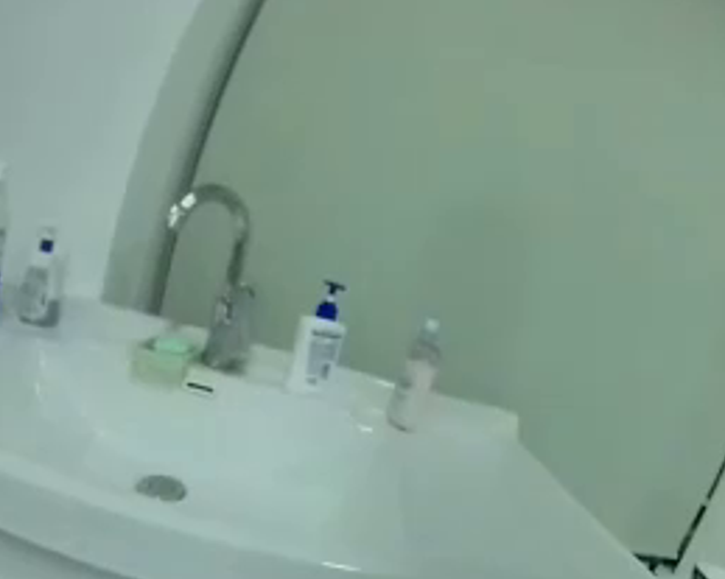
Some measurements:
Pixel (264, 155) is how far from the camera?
Its depth is about 89.1 centimetres.
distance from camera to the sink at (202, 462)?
About 53.9 centimetres.
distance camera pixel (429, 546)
About 26.3 centimetres.
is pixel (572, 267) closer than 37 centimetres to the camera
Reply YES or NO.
NO
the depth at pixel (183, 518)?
Looks like 21.6 centimetres.
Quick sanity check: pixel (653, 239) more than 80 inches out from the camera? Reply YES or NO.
NO
